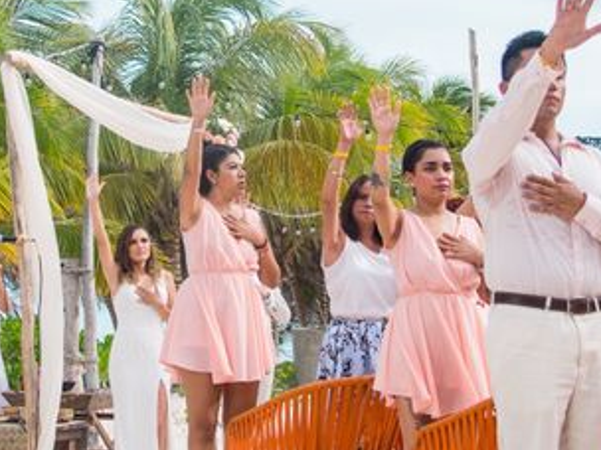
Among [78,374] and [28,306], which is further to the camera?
[78,374]

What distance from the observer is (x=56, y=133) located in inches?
754

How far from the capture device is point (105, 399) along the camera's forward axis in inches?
374

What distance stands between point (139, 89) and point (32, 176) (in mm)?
16303

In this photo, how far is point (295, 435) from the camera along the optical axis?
17.7ft

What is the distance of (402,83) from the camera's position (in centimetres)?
2709

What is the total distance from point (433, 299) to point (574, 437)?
4.19 ft

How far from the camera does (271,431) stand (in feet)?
17.9

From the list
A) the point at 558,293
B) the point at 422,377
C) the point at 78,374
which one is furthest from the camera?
the point at 78,374

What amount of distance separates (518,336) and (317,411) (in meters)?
1.51

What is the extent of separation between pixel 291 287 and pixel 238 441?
21429mm

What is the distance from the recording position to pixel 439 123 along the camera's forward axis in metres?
25.7

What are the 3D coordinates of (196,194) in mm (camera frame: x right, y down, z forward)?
(-485, -143, 6056)

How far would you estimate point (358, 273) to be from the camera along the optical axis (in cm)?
598

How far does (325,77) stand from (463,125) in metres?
3.17

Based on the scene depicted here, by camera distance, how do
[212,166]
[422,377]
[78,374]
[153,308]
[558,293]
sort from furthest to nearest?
1. [78,374]
2. [153,308]
3. [212,166]
4. [422,377]
5. [558,293]

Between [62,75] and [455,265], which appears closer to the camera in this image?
[455,265]

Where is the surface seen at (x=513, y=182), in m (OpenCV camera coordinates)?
(0.69, -0.14, 4.14)

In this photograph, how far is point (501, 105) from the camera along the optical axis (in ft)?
13.0

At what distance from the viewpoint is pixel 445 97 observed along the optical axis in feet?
105

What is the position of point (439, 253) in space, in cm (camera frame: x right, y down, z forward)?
(58, 12, 531)

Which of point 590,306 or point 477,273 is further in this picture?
point 477,273

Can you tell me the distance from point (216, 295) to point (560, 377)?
2.43 m
